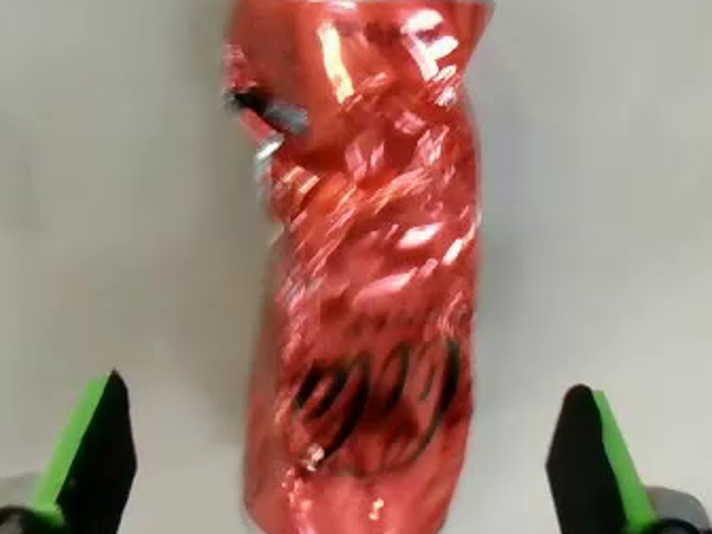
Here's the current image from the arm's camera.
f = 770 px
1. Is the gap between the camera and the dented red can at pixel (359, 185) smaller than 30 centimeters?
Yes
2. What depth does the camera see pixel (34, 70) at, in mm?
163
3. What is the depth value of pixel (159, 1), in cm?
16.4
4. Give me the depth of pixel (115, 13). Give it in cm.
16.3
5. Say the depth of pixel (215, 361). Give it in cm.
19.6
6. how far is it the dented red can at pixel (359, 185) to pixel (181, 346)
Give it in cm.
7.7
